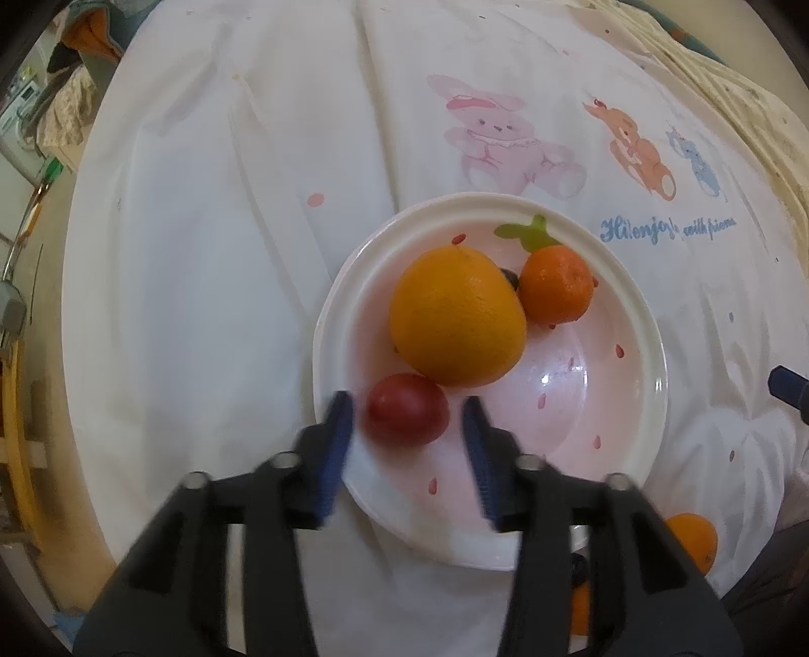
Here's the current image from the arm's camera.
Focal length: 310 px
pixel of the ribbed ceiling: Not visible
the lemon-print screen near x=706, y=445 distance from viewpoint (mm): Not visible
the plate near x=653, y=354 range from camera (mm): 148
